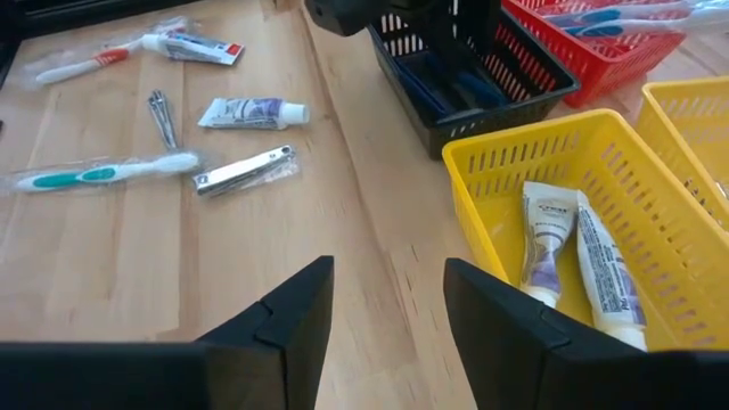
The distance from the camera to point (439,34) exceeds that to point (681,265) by 0.05 m.
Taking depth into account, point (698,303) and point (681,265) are 0.02 m apart.
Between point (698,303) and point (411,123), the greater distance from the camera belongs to point (411,123).
